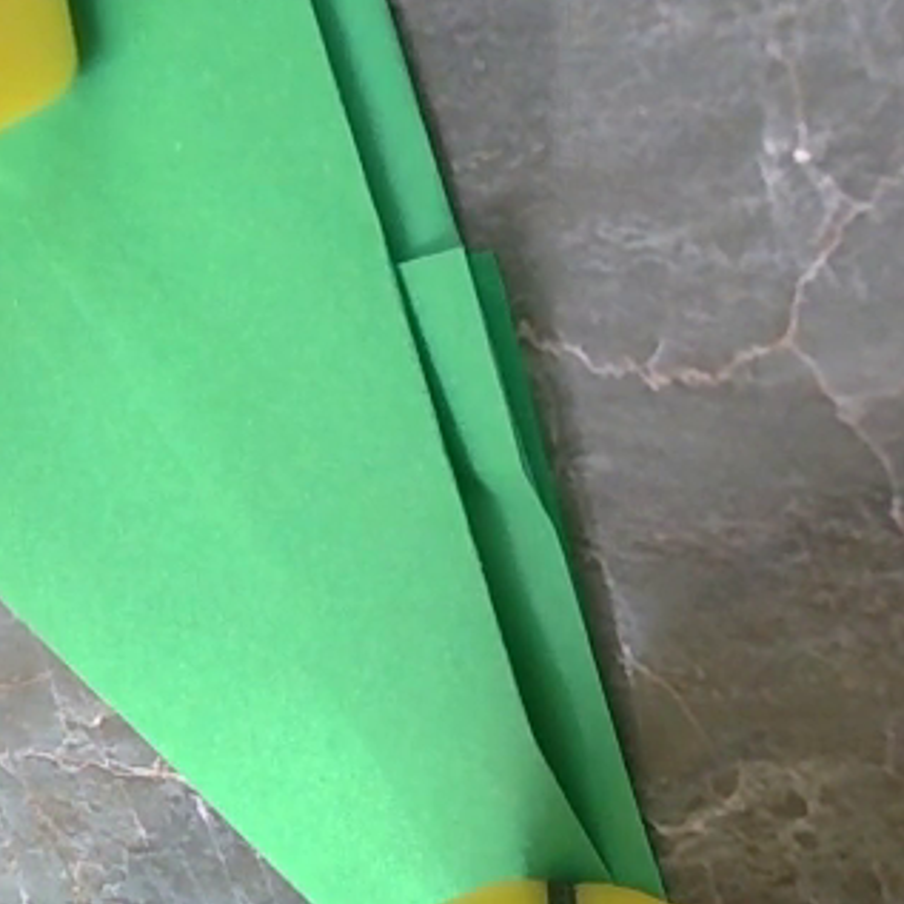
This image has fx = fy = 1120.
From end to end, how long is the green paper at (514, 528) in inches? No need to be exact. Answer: 2 inches
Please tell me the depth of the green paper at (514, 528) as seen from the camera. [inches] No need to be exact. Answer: 3 inches
